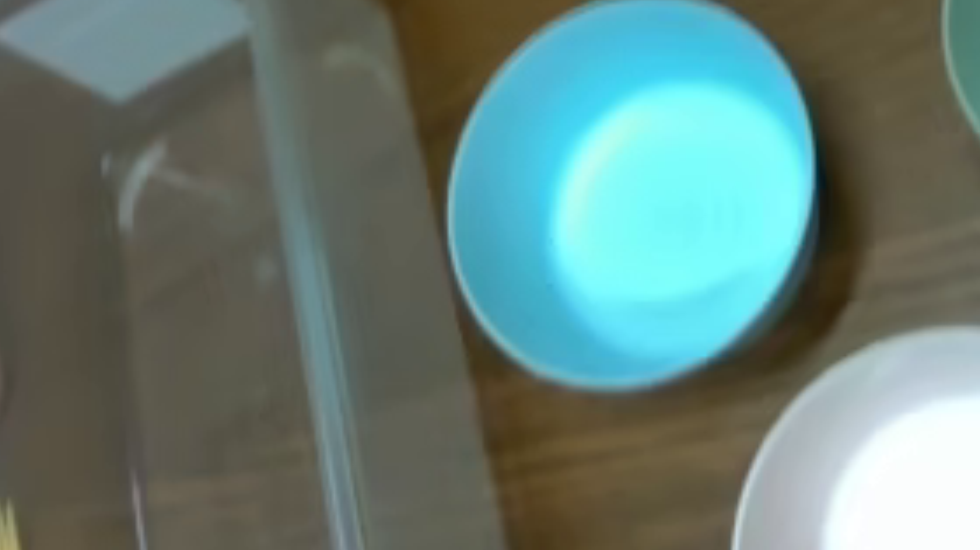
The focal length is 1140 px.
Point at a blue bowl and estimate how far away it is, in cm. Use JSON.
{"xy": [631, 176], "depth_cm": 38.7}
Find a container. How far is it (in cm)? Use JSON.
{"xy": [148, 201], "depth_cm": 48.9}
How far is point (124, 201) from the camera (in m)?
0.49
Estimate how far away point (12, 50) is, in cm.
42.4
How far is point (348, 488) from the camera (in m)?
0.30
